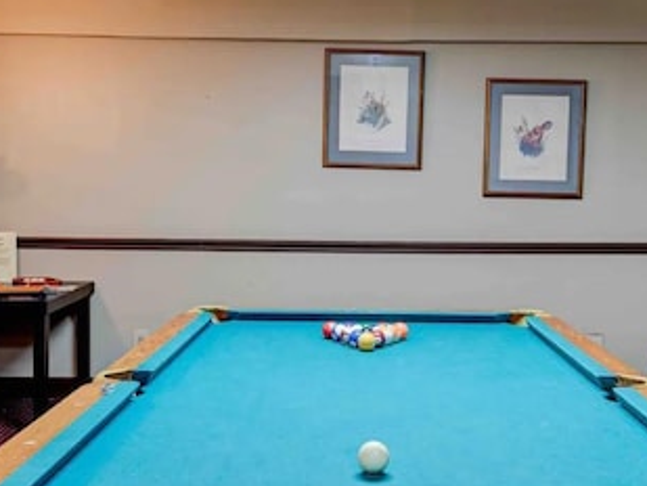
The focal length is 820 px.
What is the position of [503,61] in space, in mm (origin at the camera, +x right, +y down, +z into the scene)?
(949, -953, 4274)

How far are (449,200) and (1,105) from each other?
2.39m

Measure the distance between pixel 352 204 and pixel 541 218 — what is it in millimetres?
1006

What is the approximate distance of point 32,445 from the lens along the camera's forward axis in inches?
60.6

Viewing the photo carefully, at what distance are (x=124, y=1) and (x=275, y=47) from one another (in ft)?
2.61

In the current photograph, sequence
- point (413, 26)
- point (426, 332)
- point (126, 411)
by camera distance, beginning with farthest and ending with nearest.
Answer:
point (413, 26)
point (426, 332)
point (126, 411)

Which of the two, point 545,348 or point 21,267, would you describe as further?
point 21,267

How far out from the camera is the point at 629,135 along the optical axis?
4276 millimetres

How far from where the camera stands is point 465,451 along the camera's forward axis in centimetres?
158

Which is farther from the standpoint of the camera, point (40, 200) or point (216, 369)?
point (40, 200)

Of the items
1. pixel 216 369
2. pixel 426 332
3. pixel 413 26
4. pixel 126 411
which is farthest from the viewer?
pixel 413 26

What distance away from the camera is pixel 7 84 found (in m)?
4.38

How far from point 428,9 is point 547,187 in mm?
1121

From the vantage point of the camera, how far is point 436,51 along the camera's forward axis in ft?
14.0

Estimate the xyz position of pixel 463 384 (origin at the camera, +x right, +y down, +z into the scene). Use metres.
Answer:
(0.36, 0.36, 2.11)

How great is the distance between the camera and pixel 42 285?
410 centimetres

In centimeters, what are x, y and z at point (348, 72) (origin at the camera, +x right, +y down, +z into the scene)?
(13, -89, 430)

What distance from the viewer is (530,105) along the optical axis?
4.27 m

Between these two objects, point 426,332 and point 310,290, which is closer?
point 426,332

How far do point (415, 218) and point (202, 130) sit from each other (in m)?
1.22

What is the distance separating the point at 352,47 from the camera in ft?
14.1

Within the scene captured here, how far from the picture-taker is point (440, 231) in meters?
4.36

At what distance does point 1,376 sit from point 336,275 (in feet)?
6.04
